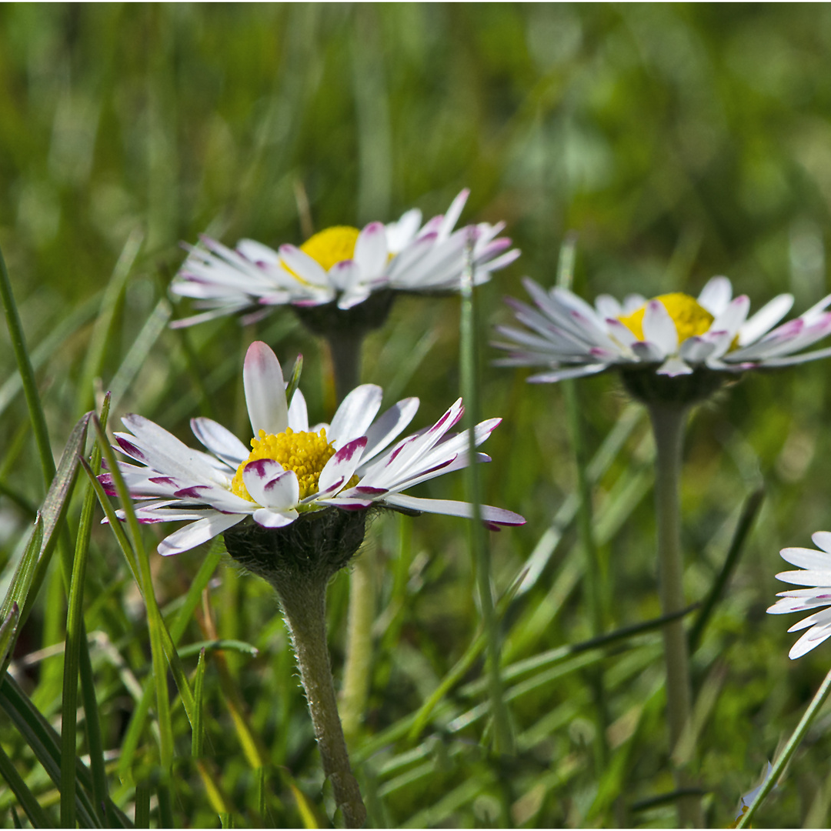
The image puts the petal with pink tip seen at (265,390) at a depth of 10 cm.
The image puts the daisy flower seen at (293,461) at a depth of 9 cm.
The image puts the hairy flower stem seen at (362,565) at a depth of 12 cm.
The image puts the spot at (308,288) at a depth of 12 cm.
The image puts the spot at (577,347) at a depth of 11 cm.
The image puts the spot at (607,332) at a depth of 11 cm.
Looking through the camera, the spot at (770,669) is about 14 cm away.
